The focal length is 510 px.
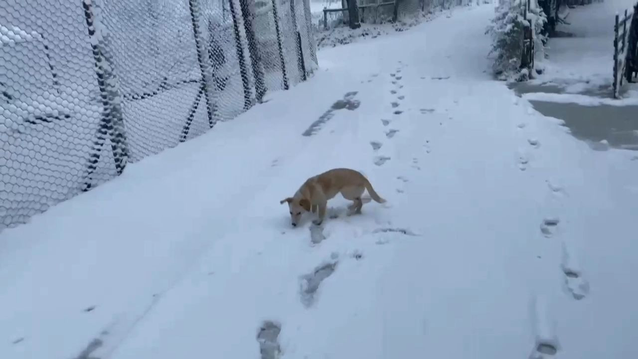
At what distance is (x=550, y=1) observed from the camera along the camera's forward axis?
493 inches

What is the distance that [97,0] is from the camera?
4.98m

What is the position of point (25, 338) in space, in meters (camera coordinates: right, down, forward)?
(-1.56, 0.85, 2.73)

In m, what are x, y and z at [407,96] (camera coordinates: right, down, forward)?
(1.43, -1.33, 8.26)

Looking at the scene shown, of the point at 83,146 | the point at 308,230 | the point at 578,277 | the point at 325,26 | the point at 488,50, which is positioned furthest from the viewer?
the point at 325,26

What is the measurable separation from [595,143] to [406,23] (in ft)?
57.5

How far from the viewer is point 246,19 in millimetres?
8406

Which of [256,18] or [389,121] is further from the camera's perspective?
[256,18]

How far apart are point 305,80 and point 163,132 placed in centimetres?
460

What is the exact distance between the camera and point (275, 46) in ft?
30.6

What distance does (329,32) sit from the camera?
824 inches

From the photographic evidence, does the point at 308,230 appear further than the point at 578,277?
Yes

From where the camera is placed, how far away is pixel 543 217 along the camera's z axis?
379 centimetres

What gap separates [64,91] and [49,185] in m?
2.57

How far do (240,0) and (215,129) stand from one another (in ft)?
7.81

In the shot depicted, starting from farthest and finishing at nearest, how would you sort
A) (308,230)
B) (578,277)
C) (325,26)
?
(325,26) > (308,230) > (578,277)

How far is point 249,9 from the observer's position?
8.41 metres

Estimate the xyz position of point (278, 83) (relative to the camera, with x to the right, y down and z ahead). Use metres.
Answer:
(-0.76, -1.81, 9.62)

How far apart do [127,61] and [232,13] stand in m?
1.82

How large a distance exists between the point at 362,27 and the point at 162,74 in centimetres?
1478

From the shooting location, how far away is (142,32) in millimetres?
6559

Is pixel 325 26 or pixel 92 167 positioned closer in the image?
pixel 92 167

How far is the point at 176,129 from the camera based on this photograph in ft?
22.3
